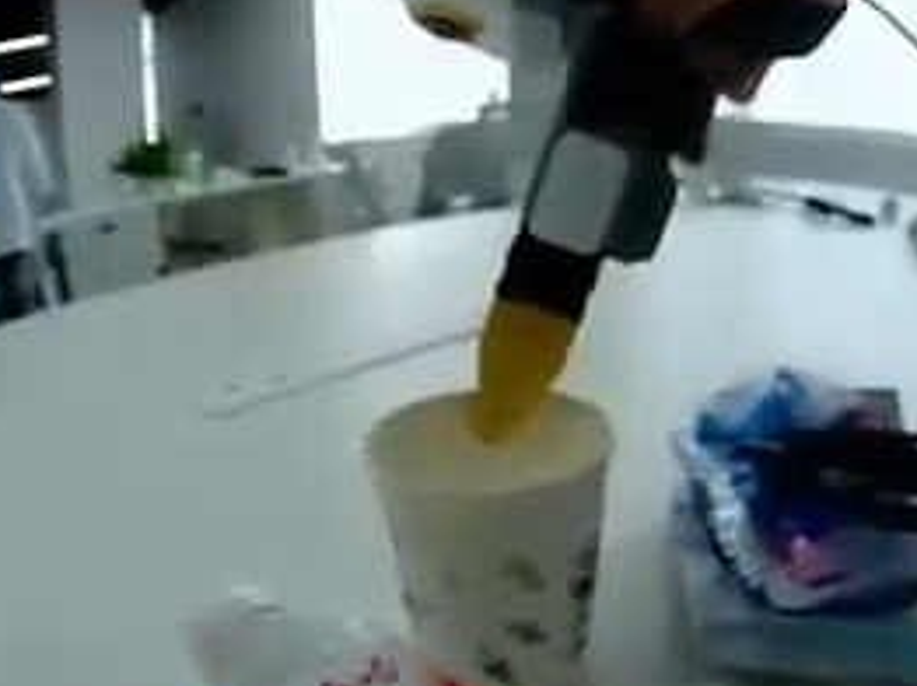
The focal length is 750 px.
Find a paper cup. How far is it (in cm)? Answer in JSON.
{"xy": [491, 523], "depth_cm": 17.8}
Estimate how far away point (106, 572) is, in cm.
28.4
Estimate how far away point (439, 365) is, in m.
0.52
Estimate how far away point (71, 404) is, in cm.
48.7
